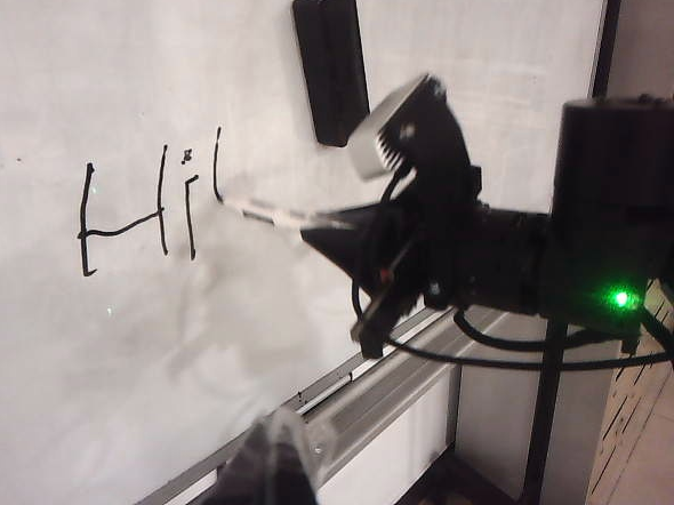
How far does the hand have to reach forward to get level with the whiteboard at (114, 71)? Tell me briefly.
Close to 26.0 centimetres.
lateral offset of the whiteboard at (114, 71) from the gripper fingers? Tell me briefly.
11.7 centimetres left, more or less.
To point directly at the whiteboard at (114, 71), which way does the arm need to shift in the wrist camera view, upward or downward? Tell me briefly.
Move up in the image.
